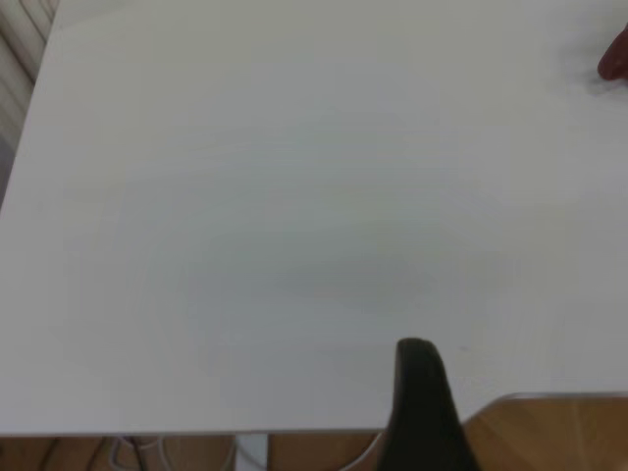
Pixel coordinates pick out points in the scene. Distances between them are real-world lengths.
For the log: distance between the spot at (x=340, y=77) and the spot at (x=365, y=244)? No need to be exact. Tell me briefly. Close to 19 cm.
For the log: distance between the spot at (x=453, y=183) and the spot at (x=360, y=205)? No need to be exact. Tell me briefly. Close to 9 cm.
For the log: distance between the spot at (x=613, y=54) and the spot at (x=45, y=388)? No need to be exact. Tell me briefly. Close to 56 cm.
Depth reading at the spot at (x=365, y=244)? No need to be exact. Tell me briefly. Maybe 52 cm.
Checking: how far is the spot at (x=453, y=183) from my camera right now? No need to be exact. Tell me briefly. Depth: 54 cm.
